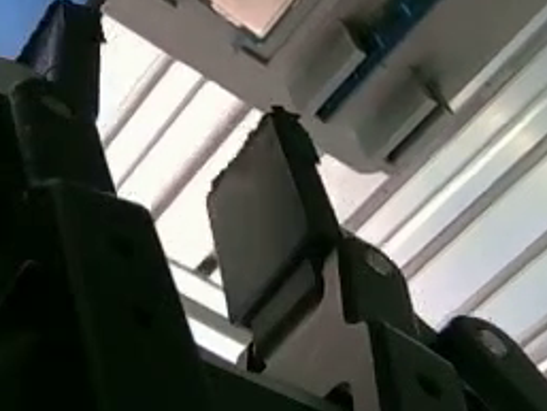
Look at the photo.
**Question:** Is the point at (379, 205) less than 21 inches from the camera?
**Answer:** Yes

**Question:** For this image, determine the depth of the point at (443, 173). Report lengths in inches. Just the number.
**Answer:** 15.5

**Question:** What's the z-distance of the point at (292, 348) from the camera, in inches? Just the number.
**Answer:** 4.7

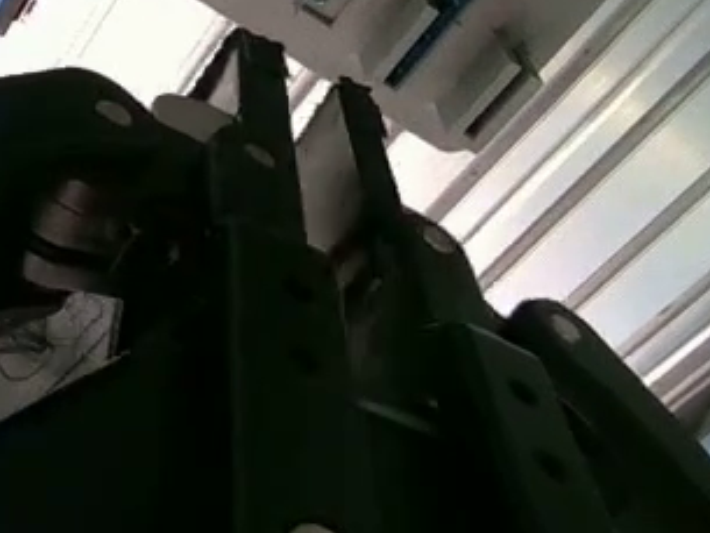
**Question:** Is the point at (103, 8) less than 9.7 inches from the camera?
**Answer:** No

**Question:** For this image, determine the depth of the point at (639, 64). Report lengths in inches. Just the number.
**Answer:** 14.0

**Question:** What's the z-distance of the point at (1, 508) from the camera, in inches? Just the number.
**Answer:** 2.5

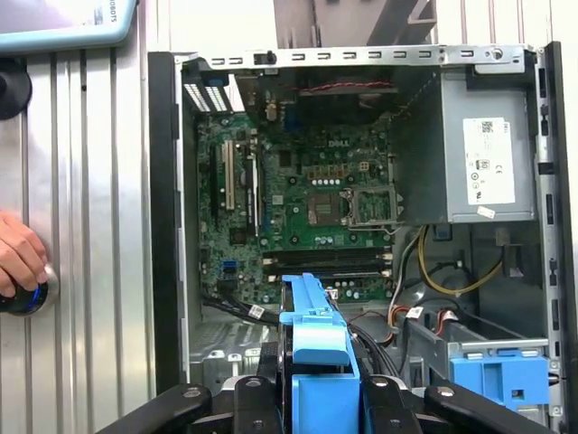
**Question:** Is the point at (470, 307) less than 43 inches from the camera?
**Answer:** Yes

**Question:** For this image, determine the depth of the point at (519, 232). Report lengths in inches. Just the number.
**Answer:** 13.7

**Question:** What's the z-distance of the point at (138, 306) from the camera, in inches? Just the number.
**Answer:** 18.4

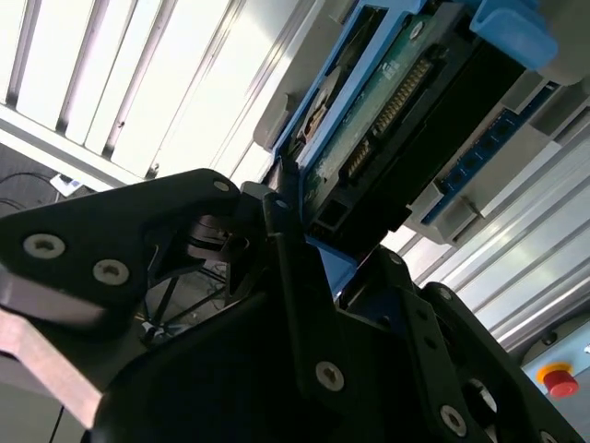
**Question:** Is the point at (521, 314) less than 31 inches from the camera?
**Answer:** Yes

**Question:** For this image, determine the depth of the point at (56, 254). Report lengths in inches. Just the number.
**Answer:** 2.6

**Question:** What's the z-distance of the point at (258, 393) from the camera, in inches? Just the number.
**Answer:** 2.5

